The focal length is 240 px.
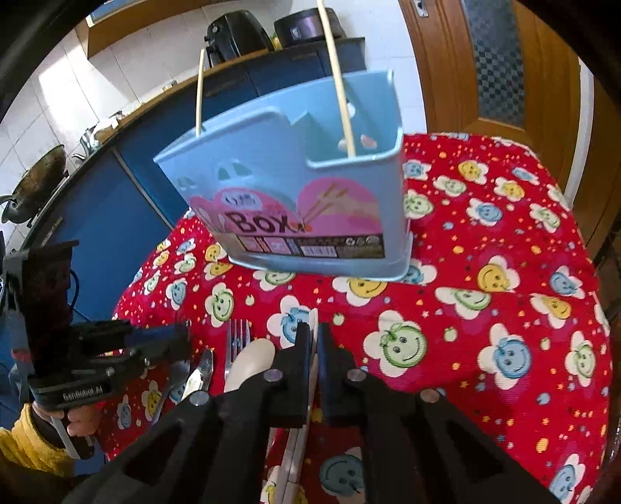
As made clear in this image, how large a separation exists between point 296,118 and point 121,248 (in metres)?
0.61

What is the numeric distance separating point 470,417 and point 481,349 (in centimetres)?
4.2

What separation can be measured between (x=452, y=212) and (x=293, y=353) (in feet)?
0.66

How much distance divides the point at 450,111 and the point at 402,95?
0.28 m

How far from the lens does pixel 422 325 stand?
13.4cm

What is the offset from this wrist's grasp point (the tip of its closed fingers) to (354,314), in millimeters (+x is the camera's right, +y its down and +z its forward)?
(28, -6, 28)

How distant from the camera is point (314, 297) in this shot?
176 mm

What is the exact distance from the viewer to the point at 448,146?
0.820ft

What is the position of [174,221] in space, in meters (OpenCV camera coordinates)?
(-0.395, -0.138, 0.597)

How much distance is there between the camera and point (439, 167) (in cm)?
24.1

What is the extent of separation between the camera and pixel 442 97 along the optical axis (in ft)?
2.72

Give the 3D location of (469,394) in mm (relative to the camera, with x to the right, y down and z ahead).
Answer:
(91, 72, 100)

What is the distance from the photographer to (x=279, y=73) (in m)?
0.63

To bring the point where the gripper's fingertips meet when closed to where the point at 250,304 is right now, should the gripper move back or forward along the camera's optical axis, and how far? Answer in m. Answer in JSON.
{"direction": "forward", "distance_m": 0.059}

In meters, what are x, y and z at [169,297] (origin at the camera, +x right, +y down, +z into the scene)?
(-0.162, 0.033, 0.235)

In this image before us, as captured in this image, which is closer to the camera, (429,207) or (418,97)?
(429,207)

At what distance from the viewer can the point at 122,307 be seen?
0.27m

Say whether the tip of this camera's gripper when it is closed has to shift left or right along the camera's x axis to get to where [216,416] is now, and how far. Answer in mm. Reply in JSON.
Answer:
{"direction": "left", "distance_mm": 33}

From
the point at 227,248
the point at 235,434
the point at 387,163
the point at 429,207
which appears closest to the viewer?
the point at 235,434

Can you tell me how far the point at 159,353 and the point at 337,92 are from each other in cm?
21.6

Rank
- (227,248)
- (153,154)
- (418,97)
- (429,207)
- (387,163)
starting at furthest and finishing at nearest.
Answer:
(418,97) → (153,154) → (227,248) → (429,207) → (387,163)

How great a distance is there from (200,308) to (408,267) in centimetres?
19.1

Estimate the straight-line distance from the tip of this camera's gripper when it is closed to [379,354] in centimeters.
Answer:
4.5

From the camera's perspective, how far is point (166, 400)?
0.528 feet

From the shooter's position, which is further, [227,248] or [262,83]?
[262,83]

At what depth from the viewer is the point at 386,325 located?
144 millimetres

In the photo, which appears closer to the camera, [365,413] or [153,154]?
[365,413]
